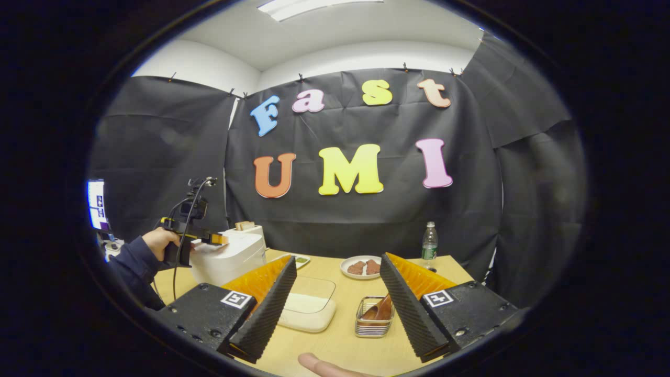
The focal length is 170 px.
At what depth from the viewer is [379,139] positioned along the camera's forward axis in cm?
89.2

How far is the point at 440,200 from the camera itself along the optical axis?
0.77m

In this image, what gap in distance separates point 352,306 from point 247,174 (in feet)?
3.53

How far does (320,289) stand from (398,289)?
1.576 feet

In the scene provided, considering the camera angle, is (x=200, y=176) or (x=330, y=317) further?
(x=200, y=176)

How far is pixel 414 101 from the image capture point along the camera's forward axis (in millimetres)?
841

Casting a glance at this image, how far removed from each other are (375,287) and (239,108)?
1.67 metres

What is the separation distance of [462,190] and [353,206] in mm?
638

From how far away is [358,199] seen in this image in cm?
87.8

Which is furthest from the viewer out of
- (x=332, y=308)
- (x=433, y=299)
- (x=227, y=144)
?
(x=227, y=144)

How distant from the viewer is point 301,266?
2.133 ft

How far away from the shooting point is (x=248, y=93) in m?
1.16

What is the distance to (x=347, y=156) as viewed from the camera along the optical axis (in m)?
0.92

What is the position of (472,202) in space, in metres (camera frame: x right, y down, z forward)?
(0.771, 0.073, 0.710)

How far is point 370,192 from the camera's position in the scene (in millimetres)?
867

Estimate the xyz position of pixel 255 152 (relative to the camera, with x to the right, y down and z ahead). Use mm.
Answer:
(-578, -317, 1054)

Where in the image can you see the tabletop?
(340, 340)

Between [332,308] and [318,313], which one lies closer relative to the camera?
[318,313]
